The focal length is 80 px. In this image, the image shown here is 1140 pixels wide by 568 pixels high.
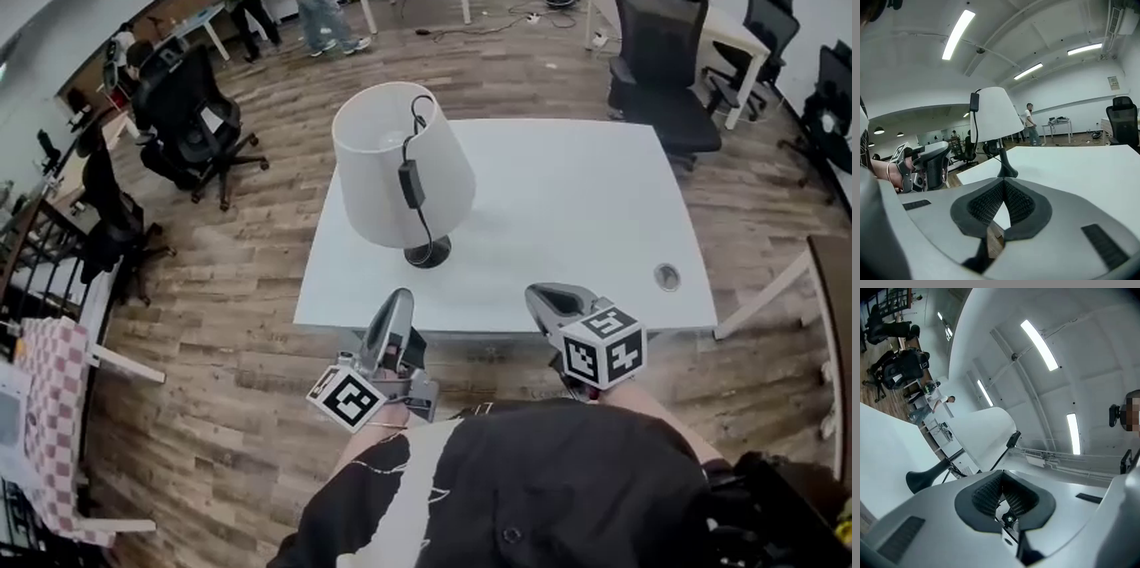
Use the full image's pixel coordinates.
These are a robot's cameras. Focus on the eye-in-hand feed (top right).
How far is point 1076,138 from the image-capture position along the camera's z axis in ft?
7.514

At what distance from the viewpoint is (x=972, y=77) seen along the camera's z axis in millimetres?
2882

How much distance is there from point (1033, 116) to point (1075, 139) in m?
2.347

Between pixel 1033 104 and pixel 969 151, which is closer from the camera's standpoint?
pixel 969 151

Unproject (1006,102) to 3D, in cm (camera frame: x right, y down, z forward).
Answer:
(2.0, -12.4, 26.1)

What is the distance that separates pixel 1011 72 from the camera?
118.79 inches

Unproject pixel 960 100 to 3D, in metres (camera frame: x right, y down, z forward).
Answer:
(-1.511, -1.492, 2.817)

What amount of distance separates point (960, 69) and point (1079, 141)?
486.7 centimetres

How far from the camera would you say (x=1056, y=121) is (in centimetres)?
234.4

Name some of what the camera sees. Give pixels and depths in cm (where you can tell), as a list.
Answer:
- lamp (991, 114): 24.1 cm
- table (1091, 169)

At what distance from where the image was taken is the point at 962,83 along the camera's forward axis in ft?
9.048

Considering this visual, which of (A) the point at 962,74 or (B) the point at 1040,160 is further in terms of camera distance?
(A) the point at 962,74

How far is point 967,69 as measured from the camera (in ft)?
7.500

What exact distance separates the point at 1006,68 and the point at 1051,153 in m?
3.908

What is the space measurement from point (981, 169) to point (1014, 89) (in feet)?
16.412

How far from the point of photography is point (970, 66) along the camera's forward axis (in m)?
2.206

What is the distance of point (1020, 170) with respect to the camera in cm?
39.3
